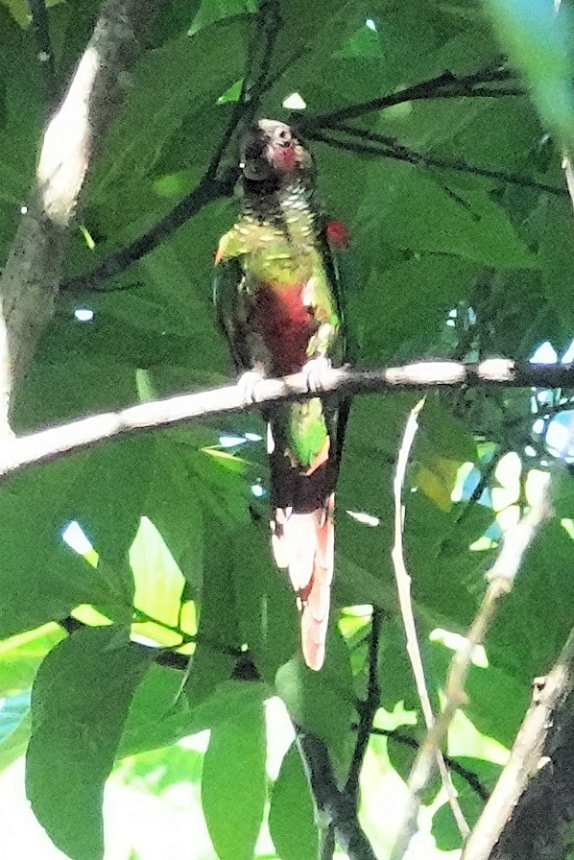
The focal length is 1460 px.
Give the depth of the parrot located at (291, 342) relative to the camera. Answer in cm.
45.8
